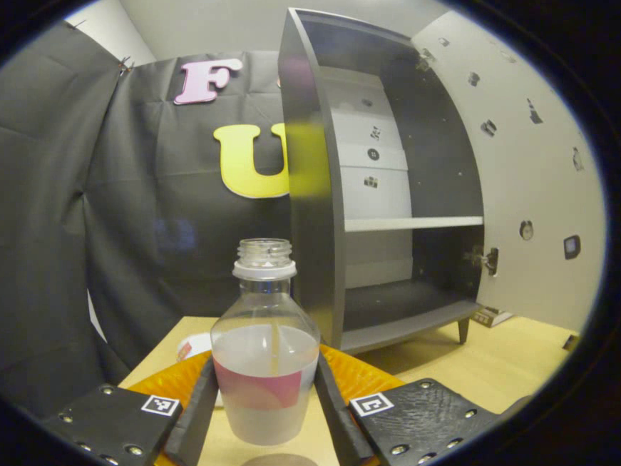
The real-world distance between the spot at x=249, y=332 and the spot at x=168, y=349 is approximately 56.9cm.
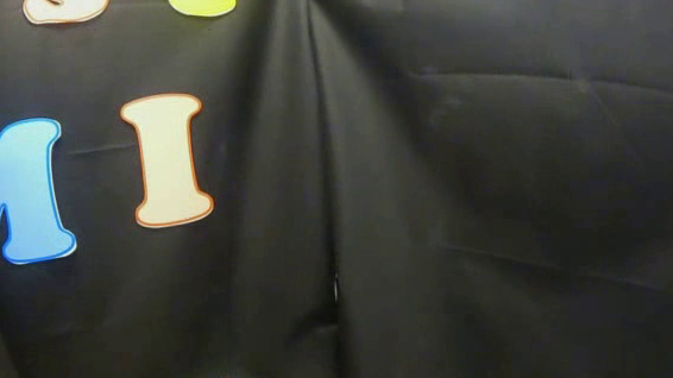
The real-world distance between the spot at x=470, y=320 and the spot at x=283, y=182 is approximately 49.1cm.
